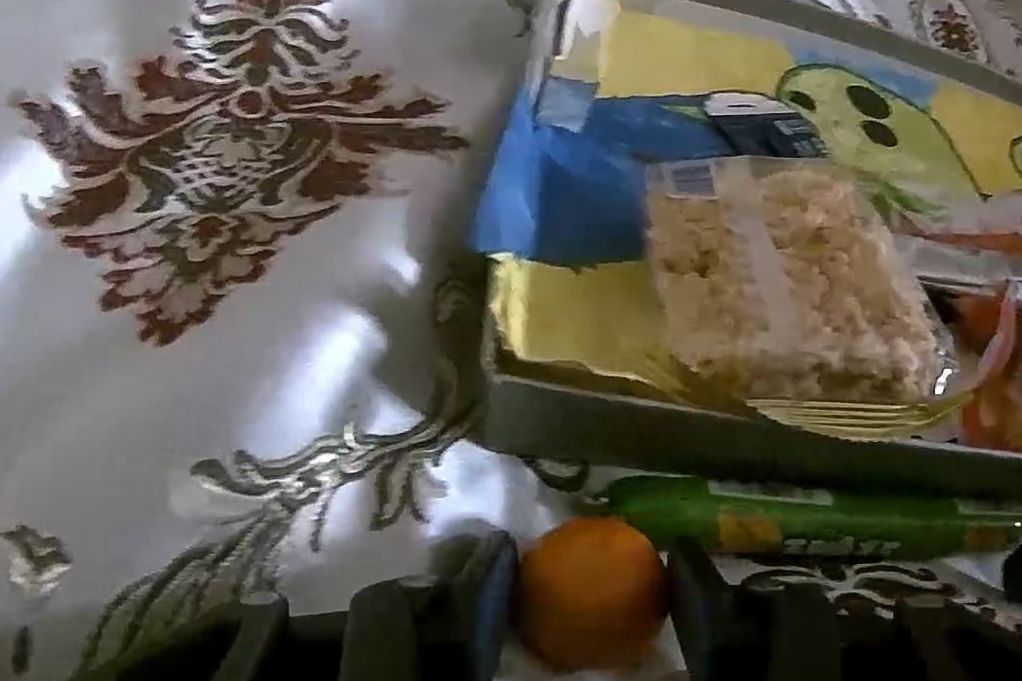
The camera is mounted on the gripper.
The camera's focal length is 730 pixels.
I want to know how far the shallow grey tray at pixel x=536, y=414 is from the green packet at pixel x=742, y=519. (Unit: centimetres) about 6 cm
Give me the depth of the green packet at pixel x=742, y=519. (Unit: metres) about 0.18 m
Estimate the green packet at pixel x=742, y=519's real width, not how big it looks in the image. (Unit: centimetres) about 2 cm
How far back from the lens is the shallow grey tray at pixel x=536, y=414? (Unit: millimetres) about 172 mm
